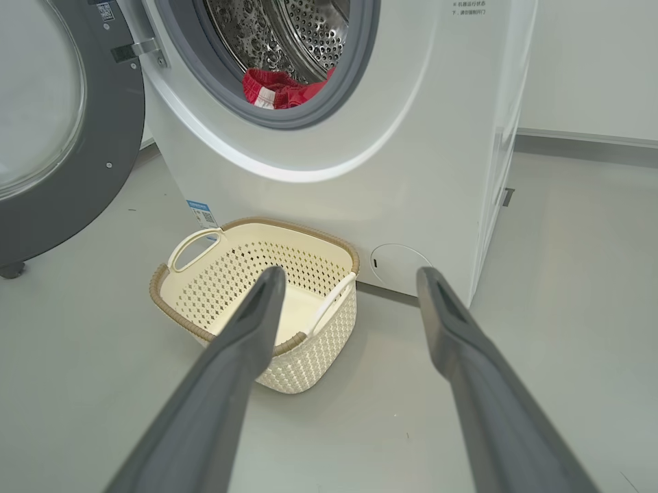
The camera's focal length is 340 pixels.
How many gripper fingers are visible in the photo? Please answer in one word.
Two
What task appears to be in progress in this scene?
Loading or unloading laundry
Tell me the distance from the camera to the basket located at (310, 359). Use centimeters.
44.0
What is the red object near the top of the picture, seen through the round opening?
A piece of red fabric
Is the washing machine door located at (111, 123) nearer than 100 centimeters to the camera or not? Write 1 for yes and 0 for no.
1
